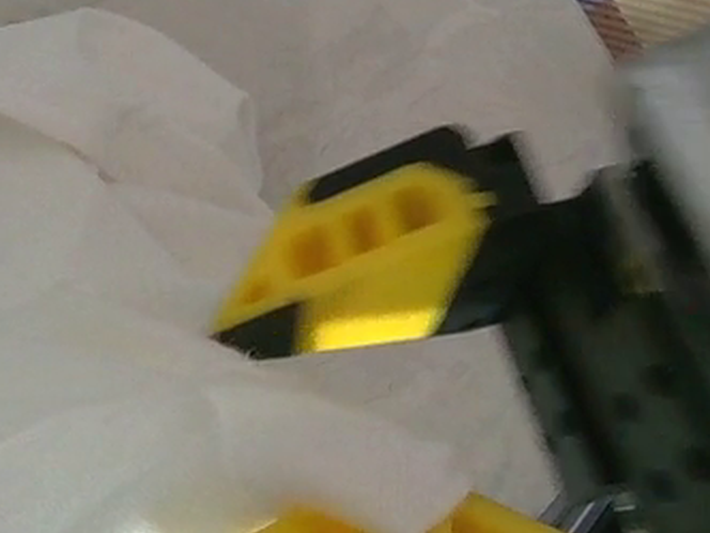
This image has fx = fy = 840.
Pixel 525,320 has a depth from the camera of 0.21 m.
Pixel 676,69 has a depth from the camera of 0.11 m.
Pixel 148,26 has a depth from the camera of 0.42 m.
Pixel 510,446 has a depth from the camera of 0.49 m.
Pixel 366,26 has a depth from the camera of 0.53 m.
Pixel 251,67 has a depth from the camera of 0.47 m.
